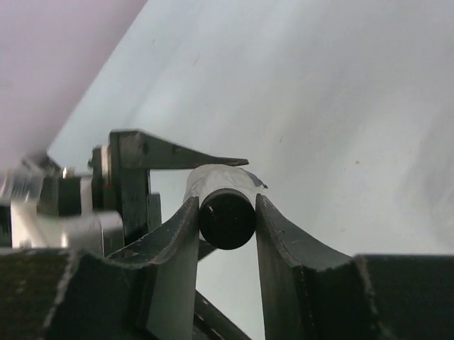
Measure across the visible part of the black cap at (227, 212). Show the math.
Physical size ~ 3.0 cm
Opposite edges: (227, 188), (227, 249)
Size in pixels = 249 - 188 = 61 px
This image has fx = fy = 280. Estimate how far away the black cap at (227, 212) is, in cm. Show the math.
Distance = focal length * physical size / size in pixels = 280 * 3.0 / 61 = 13.8 cm
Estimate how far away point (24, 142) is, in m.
0.616
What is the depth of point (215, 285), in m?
0.363
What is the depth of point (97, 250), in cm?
10.5
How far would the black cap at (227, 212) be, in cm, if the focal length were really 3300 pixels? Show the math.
Distance = focal length * physical size / size in pixels = 3300 * 3.0 / 61 = 162.3 cm
